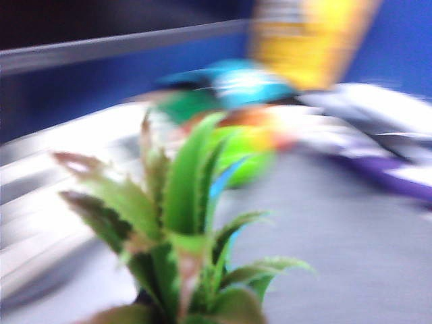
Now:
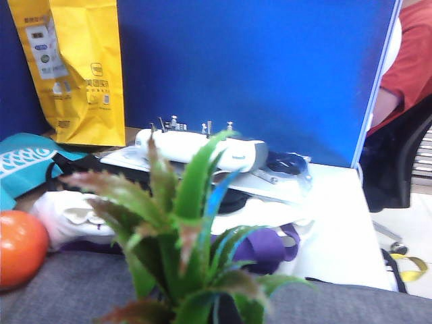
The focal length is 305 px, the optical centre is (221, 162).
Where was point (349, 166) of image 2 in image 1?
out of view
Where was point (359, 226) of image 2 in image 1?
out of view
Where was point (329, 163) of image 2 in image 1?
out of view
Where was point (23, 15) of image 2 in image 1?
out of view
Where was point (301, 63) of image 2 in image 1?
out of view
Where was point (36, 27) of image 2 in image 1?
out of view
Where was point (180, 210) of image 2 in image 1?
moved
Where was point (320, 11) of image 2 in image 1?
out of view
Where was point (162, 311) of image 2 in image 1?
on the gripper
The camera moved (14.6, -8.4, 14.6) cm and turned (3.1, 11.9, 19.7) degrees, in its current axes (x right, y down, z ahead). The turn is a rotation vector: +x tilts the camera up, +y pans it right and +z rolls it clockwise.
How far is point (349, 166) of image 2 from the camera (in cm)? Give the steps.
Match in image 1: out of view, so can't triangulate
Depth by eye ≈ 53.9 cm
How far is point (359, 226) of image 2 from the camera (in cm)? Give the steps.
Match in image 1: out of view, so can't triangulate
Depth by eye ≈ 41.1 cm
